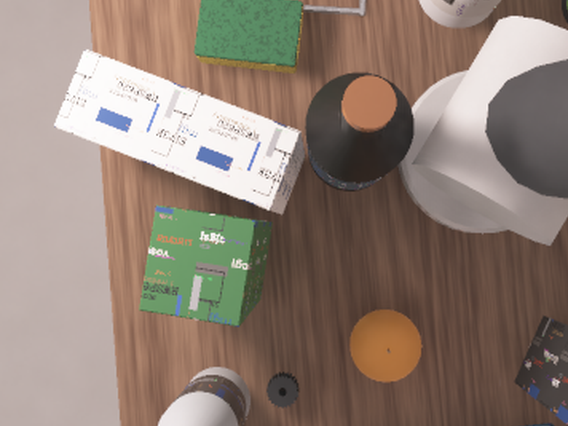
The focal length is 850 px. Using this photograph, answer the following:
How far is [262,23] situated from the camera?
739 mm

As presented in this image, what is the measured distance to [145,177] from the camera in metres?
0.78

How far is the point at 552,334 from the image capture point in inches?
28.20

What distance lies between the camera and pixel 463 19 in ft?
2.43

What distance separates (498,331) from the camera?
766 millimetres

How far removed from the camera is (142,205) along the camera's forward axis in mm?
780

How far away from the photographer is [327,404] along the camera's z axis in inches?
30.36

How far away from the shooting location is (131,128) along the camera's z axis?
1.896 feet
